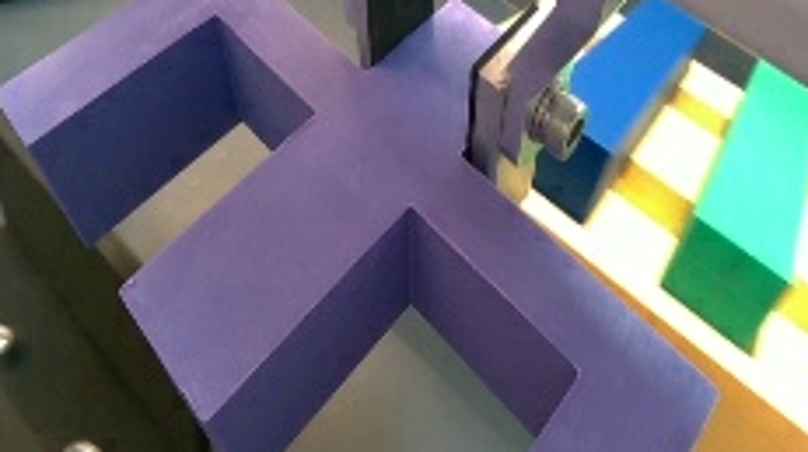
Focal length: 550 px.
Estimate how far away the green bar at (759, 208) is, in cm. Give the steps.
Real size ~ 3.7 cm
Endpoints: (708, 185), (800, 226)
Size in the image = sqrt((800 - 708)**2 + (226 - 185)**2) = 101 px
Distance from the camera = focal length * real size / size in the image = 550 * 3.7 / 101 = 20.1 cm
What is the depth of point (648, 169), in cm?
26.9
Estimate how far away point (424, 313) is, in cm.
13.6
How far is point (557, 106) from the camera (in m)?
0.112
